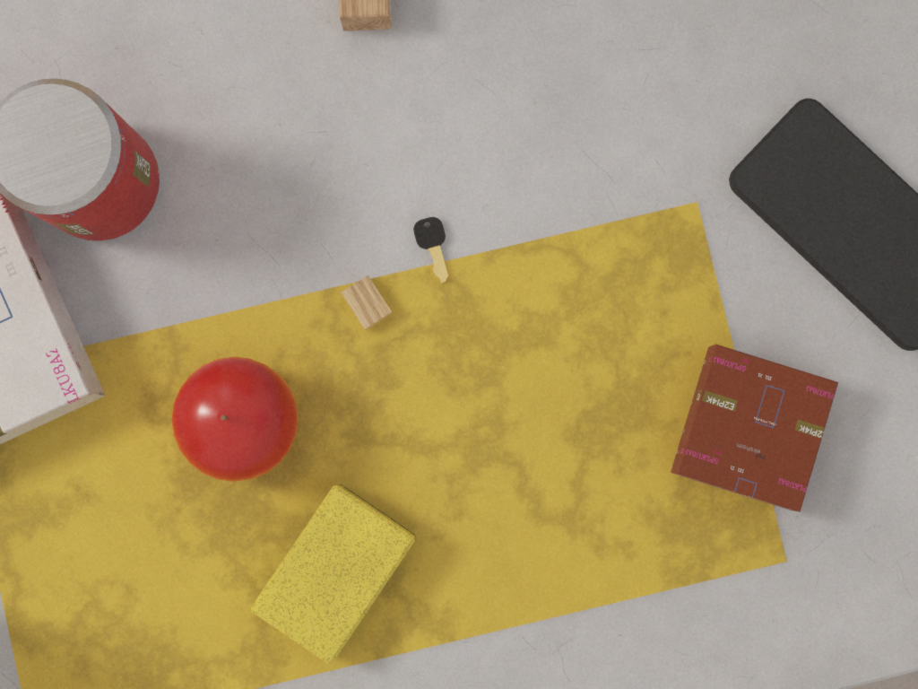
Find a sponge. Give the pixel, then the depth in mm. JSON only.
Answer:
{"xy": [333, 573], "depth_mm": 846}

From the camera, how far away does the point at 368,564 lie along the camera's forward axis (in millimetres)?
846

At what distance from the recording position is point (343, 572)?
0.846 m

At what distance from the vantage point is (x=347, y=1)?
0.867m

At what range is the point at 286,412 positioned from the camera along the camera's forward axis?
0.830 m

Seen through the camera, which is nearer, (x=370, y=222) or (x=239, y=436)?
(x=239, y=436)

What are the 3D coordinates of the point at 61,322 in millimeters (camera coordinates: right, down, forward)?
(-232, -13, 853)

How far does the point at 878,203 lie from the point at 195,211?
413mm

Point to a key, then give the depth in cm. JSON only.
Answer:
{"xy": [432, 243], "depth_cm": 88.3}

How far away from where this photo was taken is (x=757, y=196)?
0.881 meters

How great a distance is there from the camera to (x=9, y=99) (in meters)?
0.782

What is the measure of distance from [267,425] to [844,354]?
34.9 centimetres

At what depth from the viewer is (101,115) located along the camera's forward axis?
78.1 centimetres

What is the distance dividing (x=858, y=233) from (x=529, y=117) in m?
0.210

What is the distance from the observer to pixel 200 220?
2.914ft

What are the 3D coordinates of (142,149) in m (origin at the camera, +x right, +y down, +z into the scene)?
(-0.183, -0.113, 0.844)

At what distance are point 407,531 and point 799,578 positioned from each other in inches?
9.29

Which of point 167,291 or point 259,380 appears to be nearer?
point 259,380
